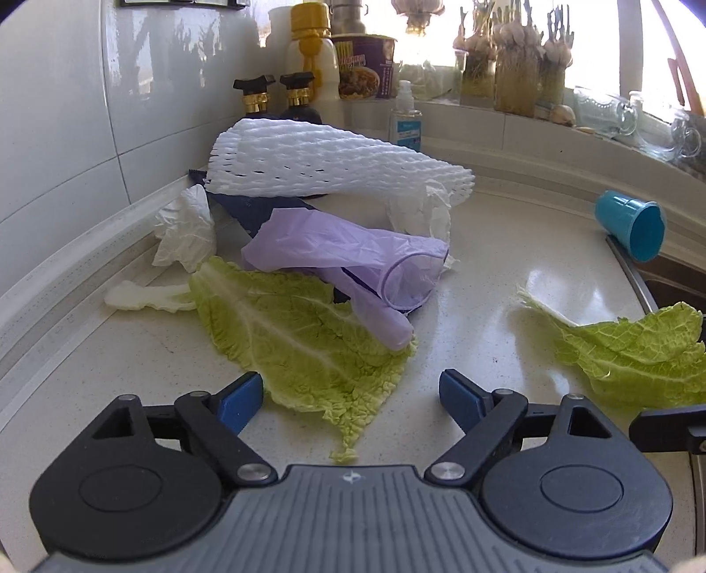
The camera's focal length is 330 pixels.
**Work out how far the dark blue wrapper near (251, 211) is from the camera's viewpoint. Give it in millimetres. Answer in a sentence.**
The image puts the dark blue wrapper near (251, 211) at a depth of 228 millimeters.

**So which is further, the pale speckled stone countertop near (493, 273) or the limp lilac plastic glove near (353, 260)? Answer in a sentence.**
Seen from the camera, of the pale speckled stone countertop near (493, 273) and the limp lilac plastic glove near (353, 260) the further one is the pale speckled stone countertop.

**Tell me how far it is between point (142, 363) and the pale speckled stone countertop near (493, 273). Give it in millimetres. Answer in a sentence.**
The actual distance between point (142, 363) and the pale speckled stone countertop near (493, 273) is close to 253 millimeters.

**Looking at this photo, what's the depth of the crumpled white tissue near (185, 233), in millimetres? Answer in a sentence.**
The crumpled white tissue near (185, 233) is at a depth of 229 millimeters.

